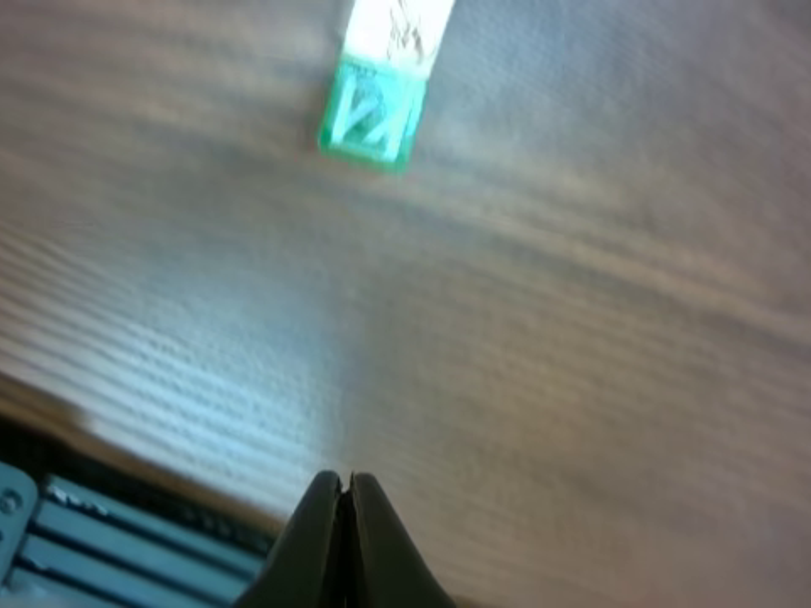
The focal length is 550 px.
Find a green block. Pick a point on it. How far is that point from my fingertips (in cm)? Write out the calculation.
Where the fingertips would meet: pixel (342, 502), depth ≈ 9.5 cm
Green block: pixel (375, 98), depth ≈ 17.2 cm
Forward = object depth - fingertip depth = 17.2 - 9.5 = 7.7 cm
Right of the fingertips ≈ 1.0 cm
Down from the fingertips ≈ -9.9 cm
Total distance = sqrt(forward^2 + right^2 + down^2) = sqrt(7.7^2 + 1.0^2 + (-9.9)^2) = 12.6 cm
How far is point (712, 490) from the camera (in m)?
0.258
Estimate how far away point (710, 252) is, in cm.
22.1
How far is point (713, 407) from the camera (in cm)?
24.4
